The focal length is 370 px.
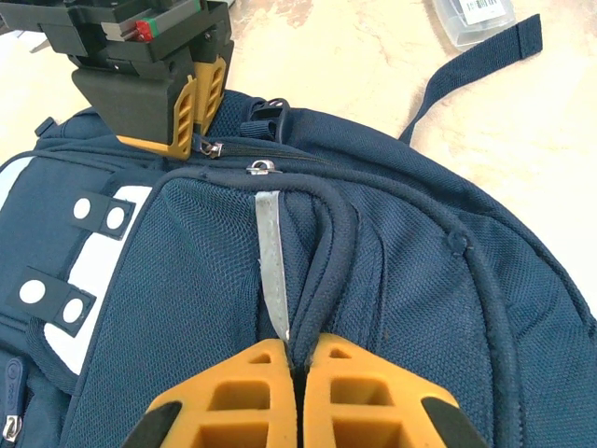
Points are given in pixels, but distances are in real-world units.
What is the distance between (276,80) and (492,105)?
0.177m

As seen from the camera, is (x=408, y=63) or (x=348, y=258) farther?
(x=408, y=63)

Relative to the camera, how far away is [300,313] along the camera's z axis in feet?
0.301

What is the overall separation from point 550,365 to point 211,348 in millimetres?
113

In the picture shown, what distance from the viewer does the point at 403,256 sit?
11.7cm

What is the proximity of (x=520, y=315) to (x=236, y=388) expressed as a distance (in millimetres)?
108

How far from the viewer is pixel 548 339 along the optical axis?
12.6 cm

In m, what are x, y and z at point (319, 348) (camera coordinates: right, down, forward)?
(0.006, 0.028, 0.083)

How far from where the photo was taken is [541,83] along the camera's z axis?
9.56 inches

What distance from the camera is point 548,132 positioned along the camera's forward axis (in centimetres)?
22.8

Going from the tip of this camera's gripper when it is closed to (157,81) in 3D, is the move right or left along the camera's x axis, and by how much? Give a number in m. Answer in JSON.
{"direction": "left", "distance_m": 0.061}

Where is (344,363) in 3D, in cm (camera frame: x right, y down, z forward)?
(1.0, 2.9, 7.5)

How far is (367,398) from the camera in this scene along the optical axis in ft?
0.236

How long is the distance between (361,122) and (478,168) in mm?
91

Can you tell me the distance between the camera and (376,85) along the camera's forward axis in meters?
0.288

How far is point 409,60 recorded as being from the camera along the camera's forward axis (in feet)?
0.943

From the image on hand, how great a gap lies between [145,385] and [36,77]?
53.2cm

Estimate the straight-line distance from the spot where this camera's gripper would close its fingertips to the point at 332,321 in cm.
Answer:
1.2

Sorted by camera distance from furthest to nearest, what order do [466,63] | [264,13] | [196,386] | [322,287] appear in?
[264,13] > [466,63] > [322,287] > [196,386]

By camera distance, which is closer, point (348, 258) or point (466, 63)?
point (348, 258)

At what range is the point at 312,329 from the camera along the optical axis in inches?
3.42

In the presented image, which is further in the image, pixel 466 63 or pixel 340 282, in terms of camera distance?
pixel 466 63

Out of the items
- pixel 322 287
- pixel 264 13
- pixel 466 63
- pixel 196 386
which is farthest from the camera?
pixel 264 13

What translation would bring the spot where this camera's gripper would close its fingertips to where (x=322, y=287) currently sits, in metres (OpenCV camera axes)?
(0.005, -0.018, 0.001)

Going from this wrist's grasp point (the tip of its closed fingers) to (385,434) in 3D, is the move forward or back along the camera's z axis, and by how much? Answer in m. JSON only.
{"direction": "back", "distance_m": 0.034}

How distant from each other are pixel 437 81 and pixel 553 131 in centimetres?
8.0

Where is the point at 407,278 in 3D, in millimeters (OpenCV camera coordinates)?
(35, 17, 113)
